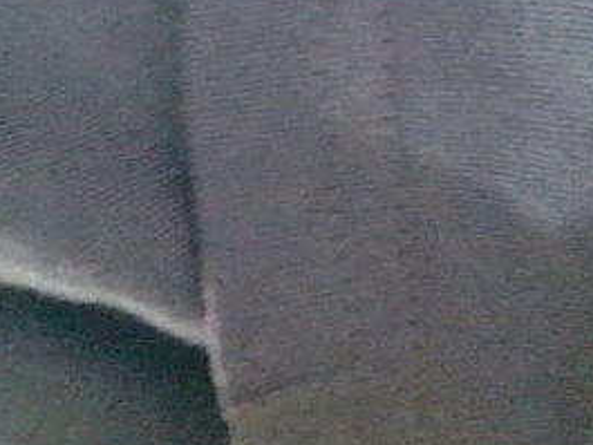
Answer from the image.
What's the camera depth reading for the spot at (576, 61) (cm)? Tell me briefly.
The camera is 8.1 centimetres from the spot at (576, 61).
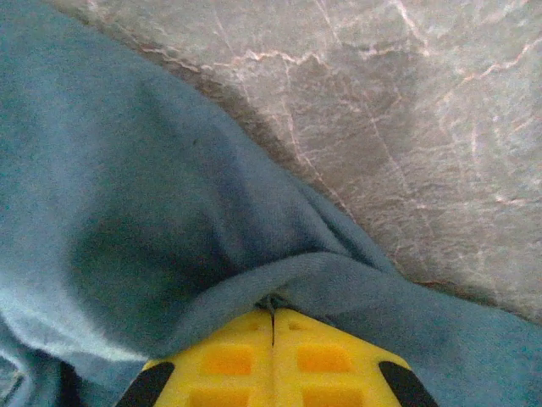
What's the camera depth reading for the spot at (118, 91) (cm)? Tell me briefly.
The camera is 8.3 centimetres from the spot at (118, 91).
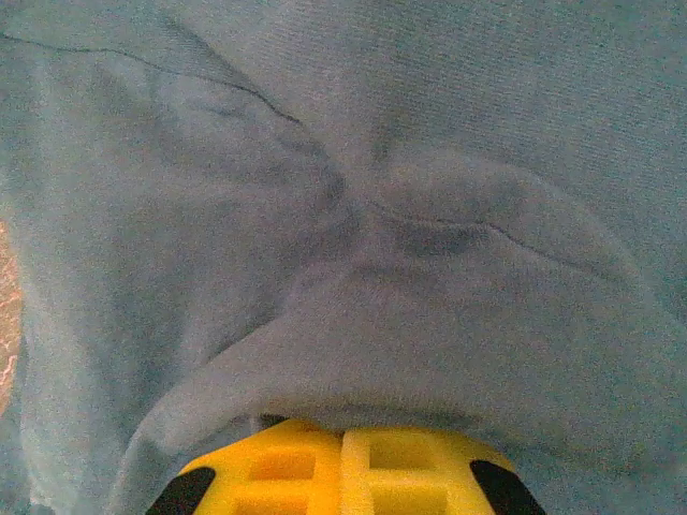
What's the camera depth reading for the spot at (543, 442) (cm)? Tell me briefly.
The camera is 8.8 centimetres from the spot at (543, 442).
